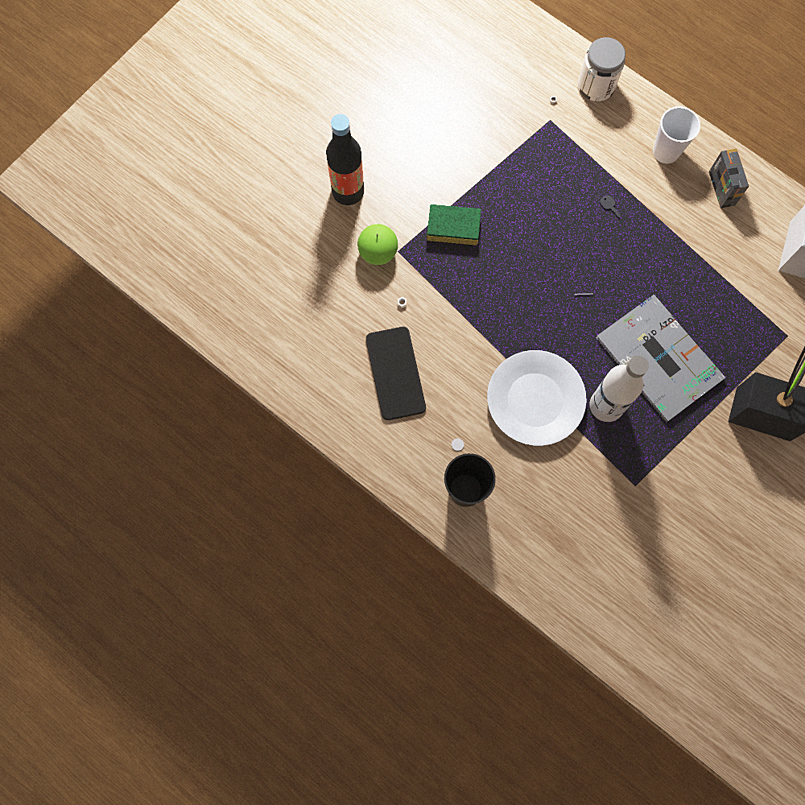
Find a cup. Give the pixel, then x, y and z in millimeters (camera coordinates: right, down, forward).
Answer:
[677, 129], at (503, -500, 1751)

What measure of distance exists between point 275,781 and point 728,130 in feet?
6.326

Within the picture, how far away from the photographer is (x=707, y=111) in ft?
8.170

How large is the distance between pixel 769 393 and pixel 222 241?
0.981m

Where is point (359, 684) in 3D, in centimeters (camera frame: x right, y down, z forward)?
(-9.5, 62.3, 211.5)

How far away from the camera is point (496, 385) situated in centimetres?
164.8

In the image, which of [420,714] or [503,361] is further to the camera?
[420,714]

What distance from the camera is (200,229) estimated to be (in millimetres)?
1742

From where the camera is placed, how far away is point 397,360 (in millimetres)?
1668

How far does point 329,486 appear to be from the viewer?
7.320 feet

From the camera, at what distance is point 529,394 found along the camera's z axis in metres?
1.656

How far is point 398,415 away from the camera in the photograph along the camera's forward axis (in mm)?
1642

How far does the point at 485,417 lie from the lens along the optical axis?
165.0 centimetres

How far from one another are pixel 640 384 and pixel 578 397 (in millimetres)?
165

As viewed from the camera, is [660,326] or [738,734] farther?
[660,326]

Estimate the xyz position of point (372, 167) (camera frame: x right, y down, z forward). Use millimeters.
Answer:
(-56, -435, 1775)

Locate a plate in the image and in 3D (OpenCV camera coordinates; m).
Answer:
[536, 398], at (0.232, -0.008, 1.655)

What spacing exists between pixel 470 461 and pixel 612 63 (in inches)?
30.26

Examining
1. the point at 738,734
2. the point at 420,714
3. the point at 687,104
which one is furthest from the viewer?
the point at 687,104
